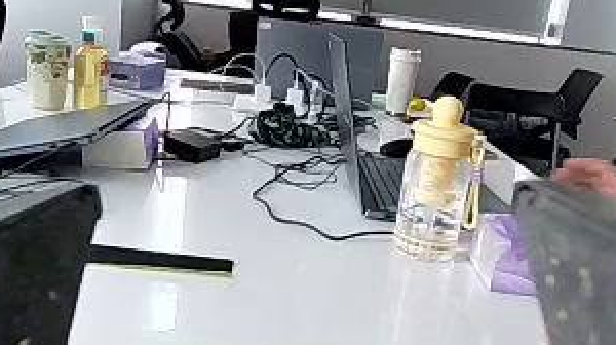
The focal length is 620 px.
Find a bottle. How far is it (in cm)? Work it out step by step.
Location: (436, 177)
Opposite edges: (421, 257), (453, 98)
Span in pixels = √((453 − 421)² + (257 − 98)²) = 162 px
Actual span ≈ 18.5 cm
Depth = focal length × actual span / span in pixels = 620 × 18.5 / 162 = 70.8 cm
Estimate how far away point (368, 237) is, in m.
0.757
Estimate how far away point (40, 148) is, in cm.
77.6
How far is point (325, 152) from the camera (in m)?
1.142
